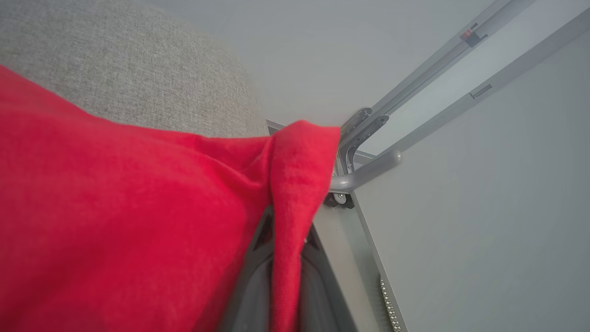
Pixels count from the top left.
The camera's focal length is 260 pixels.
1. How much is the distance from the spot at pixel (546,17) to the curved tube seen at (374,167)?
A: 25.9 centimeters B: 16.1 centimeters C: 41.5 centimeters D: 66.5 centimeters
C
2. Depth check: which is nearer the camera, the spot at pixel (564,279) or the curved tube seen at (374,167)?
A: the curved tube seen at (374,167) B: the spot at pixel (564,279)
B
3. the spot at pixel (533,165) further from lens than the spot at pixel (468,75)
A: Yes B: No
B
